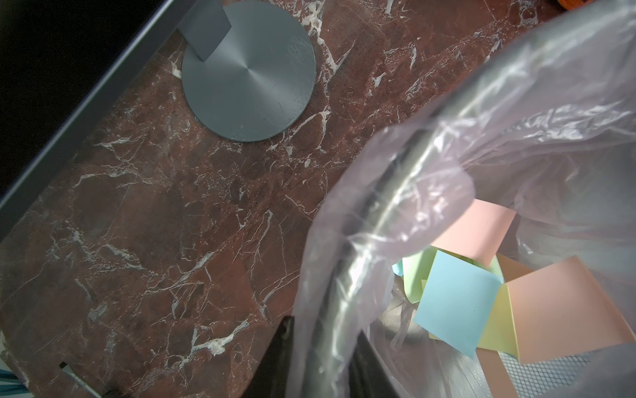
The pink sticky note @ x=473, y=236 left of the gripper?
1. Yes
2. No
2
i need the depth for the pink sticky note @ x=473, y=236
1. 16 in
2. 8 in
2
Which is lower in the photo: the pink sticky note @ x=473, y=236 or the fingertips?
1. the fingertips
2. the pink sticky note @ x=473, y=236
1
